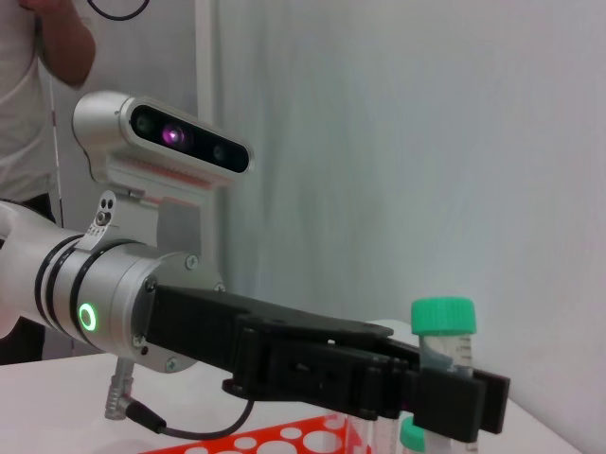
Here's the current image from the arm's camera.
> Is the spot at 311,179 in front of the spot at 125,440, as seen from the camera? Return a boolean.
false
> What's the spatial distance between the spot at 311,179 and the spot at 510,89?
The distance separating the spot at 311,179 and the spot at 510,89 is roughly 452 mm.
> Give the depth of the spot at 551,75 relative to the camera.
Looking through the camera, the spot at 551,75 is about 496 mm away.
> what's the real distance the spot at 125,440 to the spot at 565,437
The spot at 125,440 and the spot at 565,437 are 364 mm apart.
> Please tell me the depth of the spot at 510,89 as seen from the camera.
From where the picture was taken, the spot at 510,89 is about 540 mm away.
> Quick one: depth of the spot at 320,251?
From where the picture was taken, the spot at 320,251 is about 929 mm away.
